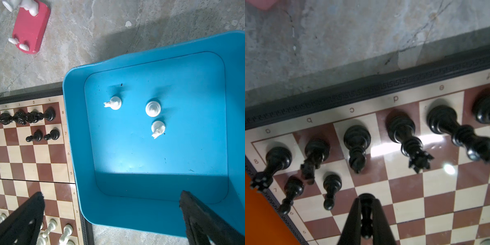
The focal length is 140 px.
To be in line with the blue tray at 240,106, the fingertips should slide 130 mm right.
Along the tool axis, the blue tray at 240,106 sits beyond the tool tip by 65 mm.
The vertical component of the blue tray at 240,106's offset from the gripper axis, in the wrist image, is 38 mm up.
